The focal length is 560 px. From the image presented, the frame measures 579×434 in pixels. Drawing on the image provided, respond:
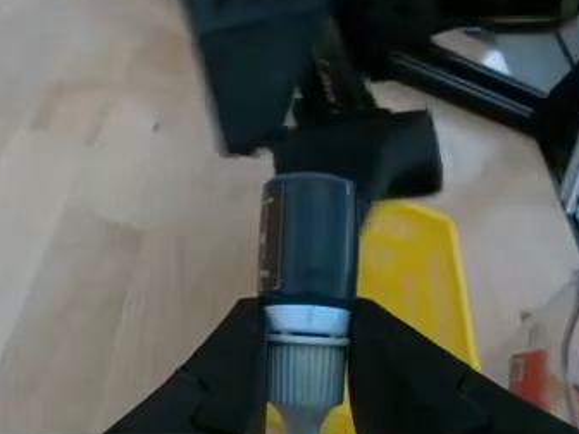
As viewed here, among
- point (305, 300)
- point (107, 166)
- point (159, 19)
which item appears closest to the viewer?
point (305, 300)

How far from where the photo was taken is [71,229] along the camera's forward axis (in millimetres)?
309

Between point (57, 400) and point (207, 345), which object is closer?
point (207, 345)

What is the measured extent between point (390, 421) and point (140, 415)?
3.5 cm

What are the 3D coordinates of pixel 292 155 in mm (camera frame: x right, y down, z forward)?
(1, -21, 189)

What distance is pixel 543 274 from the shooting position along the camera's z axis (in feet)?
1.544

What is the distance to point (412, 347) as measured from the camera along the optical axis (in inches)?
3.33

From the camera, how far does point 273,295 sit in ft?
0.336

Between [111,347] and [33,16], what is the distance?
0.896ft

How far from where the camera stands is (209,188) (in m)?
0.374

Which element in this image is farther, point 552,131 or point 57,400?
point 552,131

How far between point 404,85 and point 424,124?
0.377 metres

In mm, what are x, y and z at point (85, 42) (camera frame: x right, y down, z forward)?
(-155, -133, 414)

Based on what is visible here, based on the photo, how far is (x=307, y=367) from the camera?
3.93 inches

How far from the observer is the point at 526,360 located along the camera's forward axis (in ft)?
1.047

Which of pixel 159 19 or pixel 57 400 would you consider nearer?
pixel 57 400

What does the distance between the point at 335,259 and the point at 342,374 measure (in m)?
0.021

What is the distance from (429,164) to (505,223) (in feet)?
0.971

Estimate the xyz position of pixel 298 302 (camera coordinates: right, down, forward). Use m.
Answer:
(0.002, 0.015, 0.101)

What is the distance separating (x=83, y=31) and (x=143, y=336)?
25.8cm

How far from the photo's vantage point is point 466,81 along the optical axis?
1.965ft

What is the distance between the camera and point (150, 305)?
301 millimetres

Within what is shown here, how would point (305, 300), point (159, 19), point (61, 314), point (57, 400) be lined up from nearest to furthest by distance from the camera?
1. point (305, 300)
2. point (57, 400)
3. point (61, 314)
4. point (159, 19)
